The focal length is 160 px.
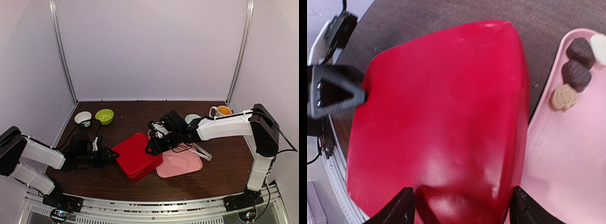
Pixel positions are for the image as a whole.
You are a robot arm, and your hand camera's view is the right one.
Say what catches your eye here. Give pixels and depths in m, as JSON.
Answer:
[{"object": "chocolate", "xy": [575, 75], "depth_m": 0.117}, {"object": "pink tray", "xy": [568, 163], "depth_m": 0.119}]

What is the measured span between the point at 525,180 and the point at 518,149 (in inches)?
2.84

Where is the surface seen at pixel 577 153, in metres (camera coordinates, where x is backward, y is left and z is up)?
(-0.118, -0.113, -0.041)

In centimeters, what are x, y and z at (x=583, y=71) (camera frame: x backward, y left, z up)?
(-11.3, -11.6, 3.7)

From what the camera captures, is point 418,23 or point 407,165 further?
point 418,23

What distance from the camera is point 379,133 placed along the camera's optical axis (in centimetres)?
13.1

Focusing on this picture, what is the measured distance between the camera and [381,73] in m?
0.15

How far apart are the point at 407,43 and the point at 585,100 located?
186 mm

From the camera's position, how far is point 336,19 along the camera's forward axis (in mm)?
139

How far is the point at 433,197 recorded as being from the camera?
90 millimetres

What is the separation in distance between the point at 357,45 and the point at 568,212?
0.53 metres

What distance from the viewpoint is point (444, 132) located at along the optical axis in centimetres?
9.9

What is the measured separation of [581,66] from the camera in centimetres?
11.4

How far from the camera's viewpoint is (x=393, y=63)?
0.15 meters

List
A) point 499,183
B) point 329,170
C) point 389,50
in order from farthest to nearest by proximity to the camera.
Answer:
1. point 329,170
2. point 389,50
3. point 499,183

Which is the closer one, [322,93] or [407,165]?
[407,165]

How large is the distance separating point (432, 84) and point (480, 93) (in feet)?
0.13

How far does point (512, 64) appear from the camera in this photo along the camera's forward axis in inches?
3.54
